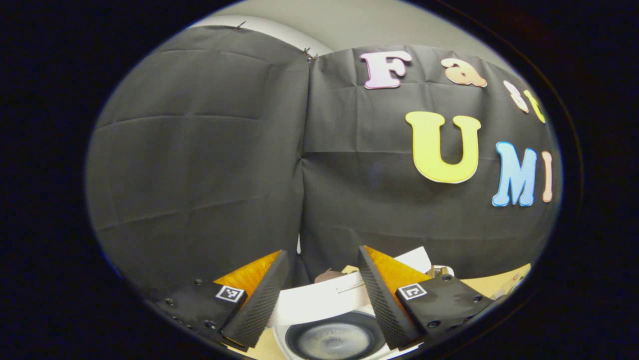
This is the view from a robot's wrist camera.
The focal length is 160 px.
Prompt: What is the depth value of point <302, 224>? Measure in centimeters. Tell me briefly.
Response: The depth of point <302, 224> is 84 cm.

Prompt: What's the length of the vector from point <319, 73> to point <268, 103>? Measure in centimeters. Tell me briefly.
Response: distance from point <319, 73> to point <268, 103> is roughly 42 cm

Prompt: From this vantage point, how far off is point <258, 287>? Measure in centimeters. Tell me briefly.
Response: The estimated depth of point <258, 287> from the camera is 8 cm.

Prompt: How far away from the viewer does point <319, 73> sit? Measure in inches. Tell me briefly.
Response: The distance from the camera to point <319, 73> is 30 in.

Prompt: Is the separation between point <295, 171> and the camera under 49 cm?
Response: nope

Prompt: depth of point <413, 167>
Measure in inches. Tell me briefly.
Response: Point <413, 167> is at a depth of 22 in.

